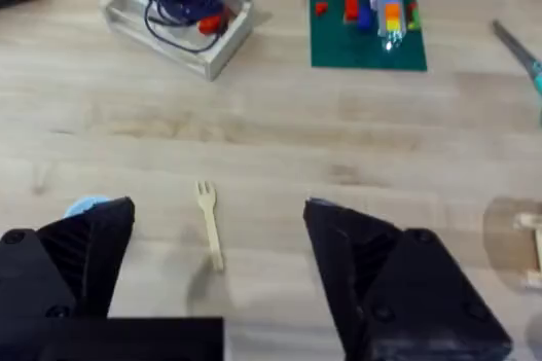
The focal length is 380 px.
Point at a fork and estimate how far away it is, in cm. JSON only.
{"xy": [205, 190], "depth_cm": 46.5}
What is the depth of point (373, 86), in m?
0.52
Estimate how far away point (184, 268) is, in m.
0.44
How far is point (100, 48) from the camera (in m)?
0.54
